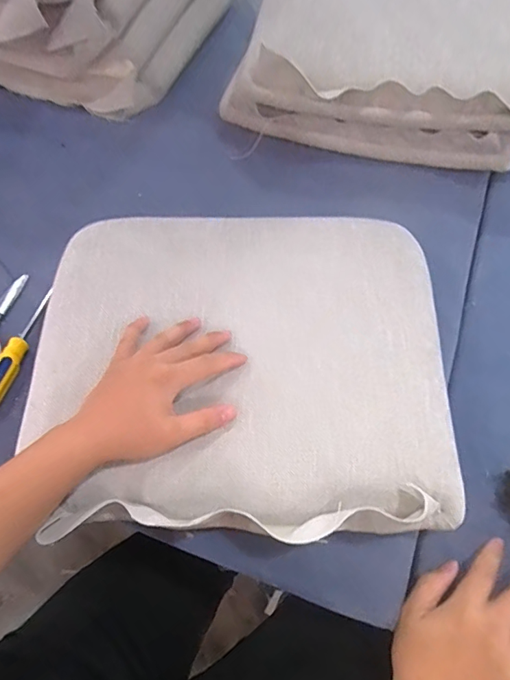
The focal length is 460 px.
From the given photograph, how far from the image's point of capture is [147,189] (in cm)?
77.6

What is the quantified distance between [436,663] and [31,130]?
37.02 inches

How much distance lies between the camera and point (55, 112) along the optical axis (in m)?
0.86

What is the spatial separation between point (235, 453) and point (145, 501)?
3.88 inches

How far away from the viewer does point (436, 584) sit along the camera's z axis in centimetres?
43.6

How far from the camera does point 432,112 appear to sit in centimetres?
71.9

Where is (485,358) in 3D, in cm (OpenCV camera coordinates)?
(28.4, 3.0, 61.2)

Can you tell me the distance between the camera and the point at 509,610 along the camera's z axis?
1.343ft

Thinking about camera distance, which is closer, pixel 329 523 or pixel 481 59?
pixel 329 523

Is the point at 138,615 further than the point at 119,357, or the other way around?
the point at 138,615

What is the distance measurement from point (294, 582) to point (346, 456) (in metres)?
0.14

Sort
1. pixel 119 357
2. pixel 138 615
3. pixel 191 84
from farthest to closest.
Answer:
pixel 191 84 → pixel 138 615 → pixel 119 357

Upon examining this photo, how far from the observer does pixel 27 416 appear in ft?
1.52

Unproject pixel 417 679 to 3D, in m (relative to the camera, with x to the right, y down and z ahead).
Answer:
(0.141, 0.298, 0.381)

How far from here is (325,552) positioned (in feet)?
1.50

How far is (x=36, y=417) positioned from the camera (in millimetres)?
466

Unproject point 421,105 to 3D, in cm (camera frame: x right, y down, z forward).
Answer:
(22.2, -31.3, 71.3)

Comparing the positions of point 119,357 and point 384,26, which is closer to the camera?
point 119,357

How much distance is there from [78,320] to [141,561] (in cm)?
38.7

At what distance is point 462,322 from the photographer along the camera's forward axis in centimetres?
64.1

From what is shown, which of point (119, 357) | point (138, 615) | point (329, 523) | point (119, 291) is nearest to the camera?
point (329, 523)

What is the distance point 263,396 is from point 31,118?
0.69 meters

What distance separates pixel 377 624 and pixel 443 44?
2.486 feet
